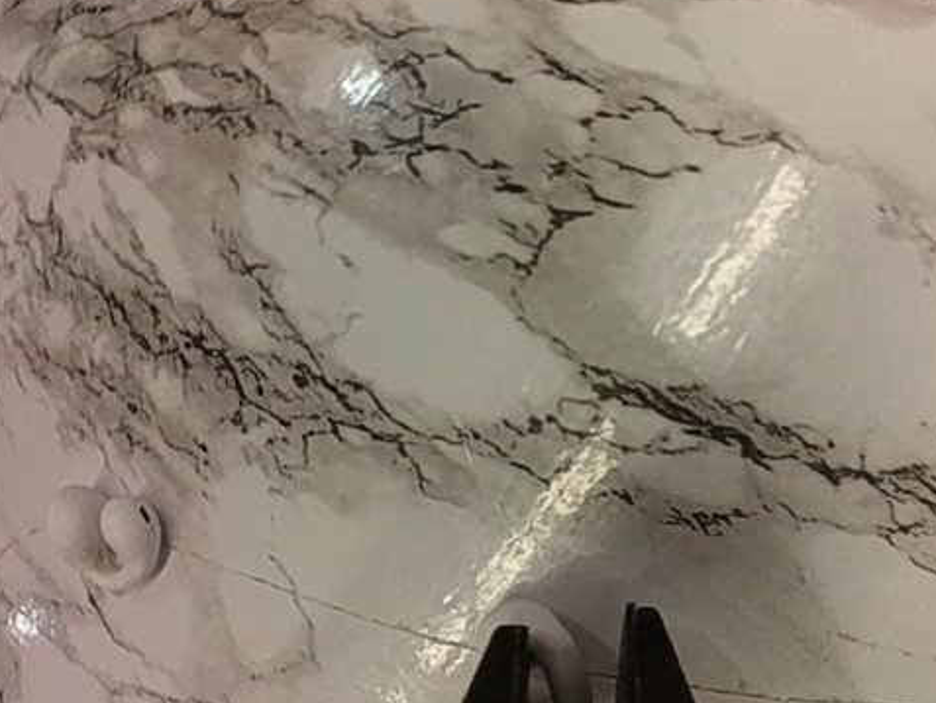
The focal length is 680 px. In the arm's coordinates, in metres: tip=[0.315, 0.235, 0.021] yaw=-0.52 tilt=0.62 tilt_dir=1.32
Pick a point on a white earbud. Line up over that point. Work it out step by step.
White earbud: at (106, 537)
Spot straight below the gripper: (544, 654)
Offset right in the image ≈ -0.090 m
Offset up in the image ≈ 0.011 m
Image right, in the arm's axes = (cos(yaw), sin(yaw)) = (cos(-0.52), sin(-0.52)) = (0.868, -0.497)
Image up, in the arm's axes = (-sin(yaw), cos(yaw)) = (0.497, 0.868)
Move = offset right × image right + offset up × image up = -0.090 × (0.868, -0.497) + 0.011 × (0.497, 0.868) = (-0.073, 0.054) m
Target = tip + move = (0.315, 0.235) + (-0.073, 0.054) = (0.242, 0.289) m
Distance to move = √((-0.073)² + 0.054²) = 0.091 m
Lined up to begin with (within 0.02 m)? 0.091 ≥ 0.02, so no
